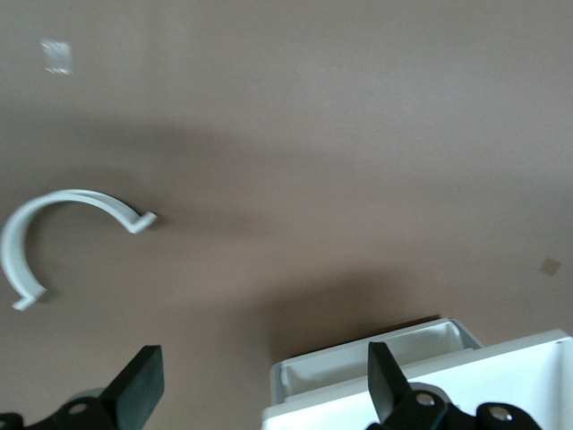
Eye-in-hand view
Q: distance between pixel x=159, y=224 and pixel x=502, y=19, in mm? Straight line: 471 mm.
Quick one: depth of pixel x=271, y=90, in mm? Depth: 393 mm.
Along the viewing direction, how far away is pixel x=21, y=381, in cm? The camera is 46.8 cm from pixel x=21, y=381.
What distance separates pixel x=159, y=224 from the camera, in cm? Maybe 42.5 cm.
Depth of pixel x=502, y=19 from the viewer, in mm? Its depth is about 399 mm.
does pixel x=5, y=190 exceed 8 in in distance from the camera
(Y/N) Y
